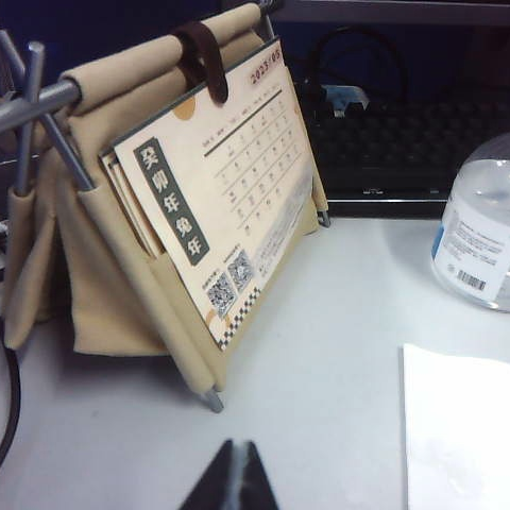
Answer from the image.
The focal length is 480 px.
What forward distance along the gripper's pointing direction separates the fingertips from the black keyboard seen at 389,159? Measure in metres. Roughly is fine. Number only. -> 0.32
How much more must the gripper move forward for its fingers to be level with the calendar seen at 217,175? Measure in metres. Roughly is fine. Number only. -> 0.18
Is the calendar seen at 217,175 on the gripper's line, within 0.01 metres? -> Nope
